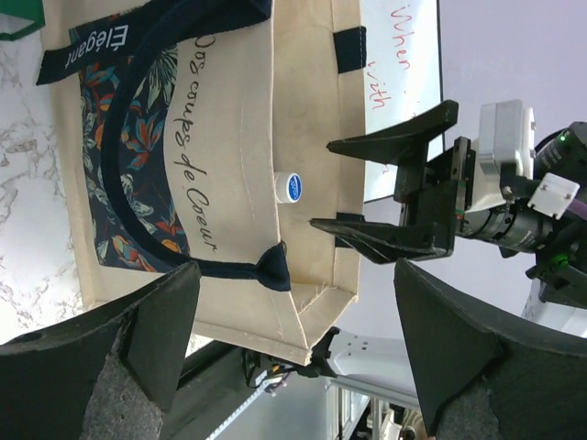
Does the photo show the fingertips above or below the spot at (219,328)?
above
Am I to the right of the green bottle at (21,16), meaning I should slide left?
yes
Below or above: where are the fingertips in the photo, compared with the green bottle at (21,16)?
below
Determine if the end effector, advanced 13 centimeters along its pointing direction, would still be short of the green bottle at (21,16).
yes
